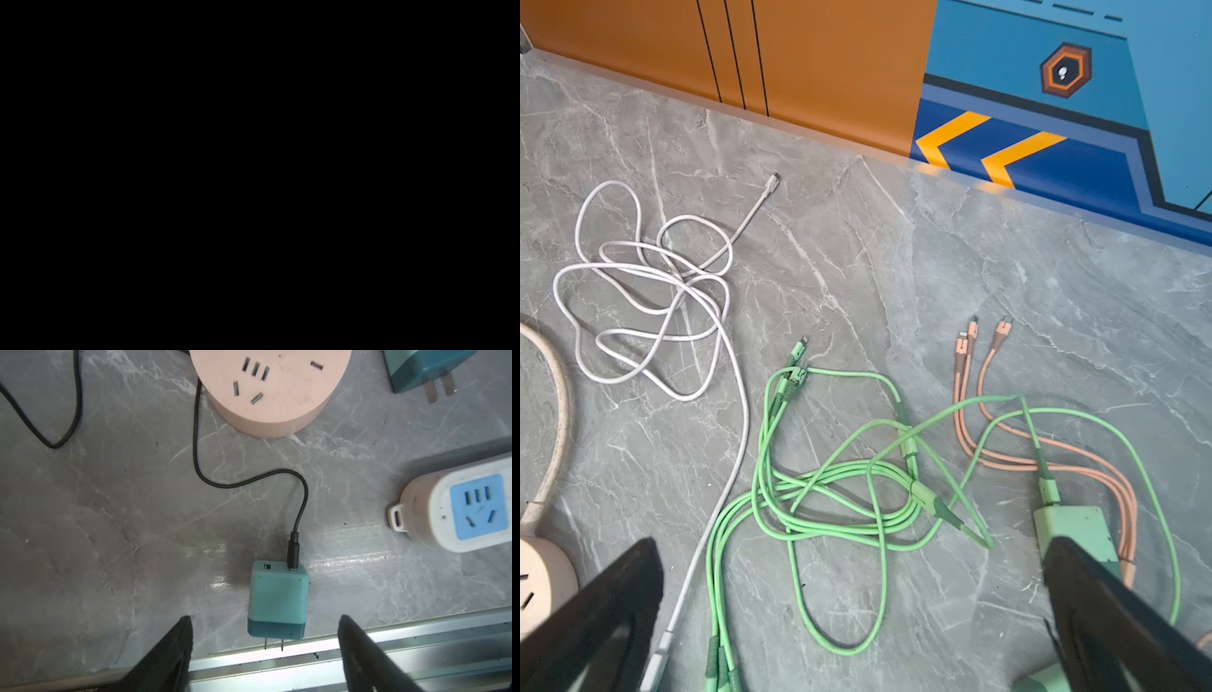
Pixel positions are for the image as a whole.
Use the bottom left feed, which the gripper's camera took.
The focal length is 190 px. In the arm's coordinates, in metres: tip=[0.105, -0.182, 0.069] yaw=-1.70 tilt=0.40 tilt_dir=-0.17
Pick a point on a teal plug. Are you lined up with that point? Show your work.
Teal plug: at (277, 601)
Where the gripper would land: (263, 599)
Gap right in the image ≈ 0.009 m
Gap up in the image ≈ -0.001 m
Image right, in the arm's axes = (cos(yaw), sin(yaw)) = (cos(-1.70), sin(-1.70)) = (-0.129, -0.992)
Image up, in the arm's axes = (-sin(yaw), cos(yaw)) = (0.992, -0.129)
Move = gap right × image right + gap up × image up = 0.009 × (-0.129, -0.992) + (-0.001) × (0.992, -0.129) = (-0.002, -0.009) m
Goal = tip + move = (0.105, -0.182) + (-0.002, -0.009) = (0.103, -0.191) m
Length of the move = √((-0.002)² + (-0.009)²) = 0.009 m
Lined up (within 0.02 m)? 0.009 < 0.02, so yes
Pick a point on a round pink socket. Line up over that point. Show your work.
Round pink socket: at (272, 388)
Where the gripper would land: (263, 599)
Gap right in the image ≈ 0.006 m
Gap up in the image ≈ 0.123 m
Image right, in the arm's axes = (cos(yaw), sin(yaw)) = (cos(-1.70), sin(-1.70)) = (-0.129, -0.992)
Image up, in the arm's axes = (-sin(yaw), cos(yaw)) = (0.992, -0.129)
Move = gap right × image right + gap up × image up = 0.006 × (-0.129, -0.992) + 0.123 × (0.992, -0.129) = (0.121, -0.022) m
Goal = tip + move = (0.105, -0.182) + (0.121, -0.022) = (0.226, -0.204) m
Length of the move = √(0.121² + (-0.022)²) = 0.123 m
Lined up already (within 0.02 m)? 0.123 ≥ 0.02, so no
